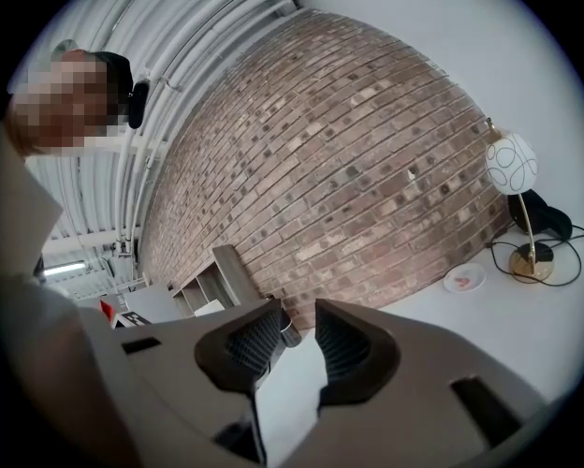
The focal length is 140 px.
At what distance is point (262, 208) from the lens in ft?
2.089

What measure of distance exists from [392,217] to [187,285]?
118.9 cm

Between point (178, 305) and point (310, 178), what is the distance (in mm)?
1405

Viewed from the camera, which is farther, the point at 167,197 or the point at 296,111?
the point at 167,197

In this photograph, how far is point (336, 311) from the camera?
0.274 ft

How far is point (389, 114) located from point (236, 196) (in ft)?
2.528

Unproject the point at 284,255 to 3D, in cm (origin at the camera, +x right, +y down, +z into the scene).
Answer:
(-3.1, 9.3, 62.3)

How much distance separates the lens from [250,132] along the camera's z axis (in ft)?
2.008

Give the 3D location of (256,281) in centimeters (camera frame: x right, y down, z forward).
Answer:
(-18.5, 24.9, 71.6)

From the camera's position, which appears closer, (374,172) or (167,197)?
(374,172)

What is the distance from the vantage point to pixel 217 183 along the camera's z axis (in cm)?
74.7

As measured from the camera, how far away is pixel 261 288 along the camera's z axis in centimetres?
71.2

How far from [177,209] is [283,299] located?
1115 mm

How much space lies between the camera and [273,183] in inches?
23.49

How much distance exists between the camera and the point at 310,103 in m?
0.475

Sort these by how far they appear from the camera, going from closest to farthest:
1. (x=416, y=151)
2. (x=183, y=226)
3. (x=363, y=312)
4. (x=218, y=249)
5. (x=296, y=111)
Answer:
(x=363, y=312)
(x=416, y=151)
(x=296, y=111)
(x=218, y=249)
(x=183, y=226)

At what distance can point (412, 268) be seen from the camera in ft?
1.371

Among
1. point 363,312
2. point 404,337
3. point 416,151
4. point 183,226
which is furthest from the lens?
point 183,226

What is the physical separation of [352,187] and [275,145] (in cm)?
38.1

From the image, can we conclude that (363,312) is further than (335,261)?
No

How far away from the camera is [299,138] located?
51.9cm

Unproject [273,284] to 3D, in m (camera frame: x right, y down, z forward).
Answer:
(-0.090, 0.246, 0.674)

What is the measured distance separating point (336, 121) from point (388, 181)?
30.6 centimetres
